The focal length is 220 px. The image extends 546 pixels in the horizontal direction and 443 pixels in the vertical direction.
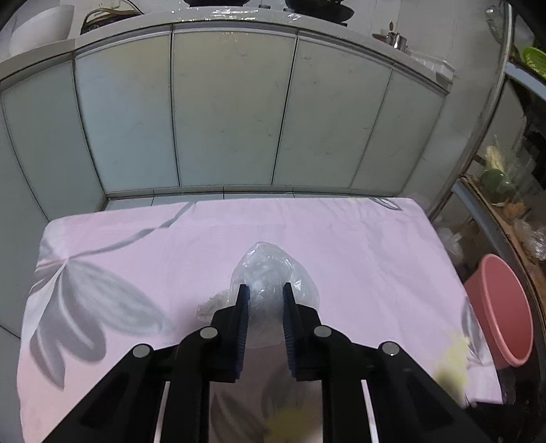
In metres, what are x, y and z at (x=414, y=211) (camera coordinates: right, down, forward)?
(0.214, -0.019, 0.288)

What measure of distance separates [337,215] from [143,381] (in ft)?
0.801

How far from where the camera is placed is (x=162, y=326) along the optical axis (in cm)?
14.4

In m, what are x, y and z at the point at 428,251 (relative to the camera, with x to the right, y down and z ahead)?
(0.206, 0.035, 0.240)

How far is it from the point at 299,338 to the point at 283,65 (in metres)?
0.786

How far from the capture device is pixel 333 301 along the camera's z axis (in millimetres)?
188

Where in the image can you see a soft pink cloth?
[358,250]

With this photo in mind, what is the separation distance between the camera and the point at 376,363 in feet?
0.191

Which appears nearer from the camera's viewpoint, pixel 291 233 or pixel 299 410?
pixel 299 410

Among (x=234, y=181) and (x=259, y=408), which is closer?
(x=259, y=408)

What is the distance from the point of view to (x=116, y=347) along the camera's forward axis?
0.396ft

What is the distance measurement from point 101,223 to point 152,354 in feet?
0.655

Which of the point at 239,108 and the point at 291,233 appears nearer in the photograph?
the point at 291,233

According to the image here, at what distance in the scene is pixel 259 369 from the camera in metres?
0.138

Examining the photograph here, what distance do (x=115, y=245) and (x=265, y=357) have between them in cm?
17.1

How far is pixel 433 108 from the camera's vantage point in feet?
2.493

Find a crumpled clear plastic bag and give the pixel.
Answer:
(268, 268)

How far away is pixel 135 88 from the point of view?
553mm

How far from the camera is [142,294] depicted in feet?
0.513
